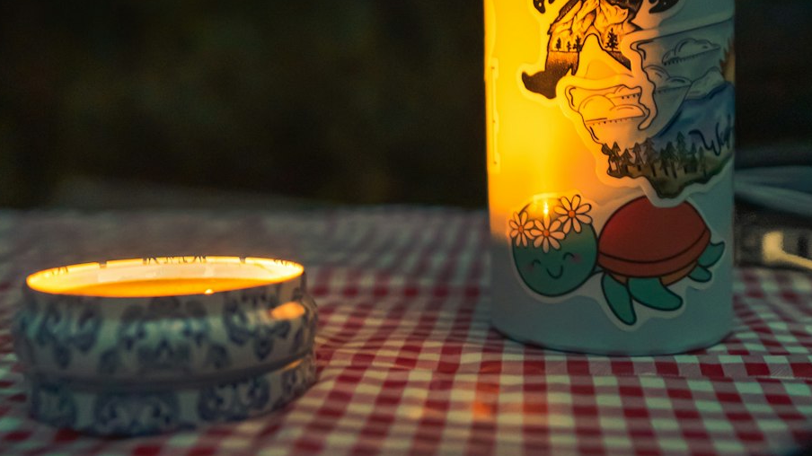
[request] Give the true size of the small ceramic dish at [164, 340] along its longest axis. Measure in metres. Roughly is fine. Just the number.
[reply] 0.09
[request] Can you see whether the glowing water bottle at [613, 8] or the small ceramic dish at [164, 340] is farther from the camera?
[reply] glowing water bottle
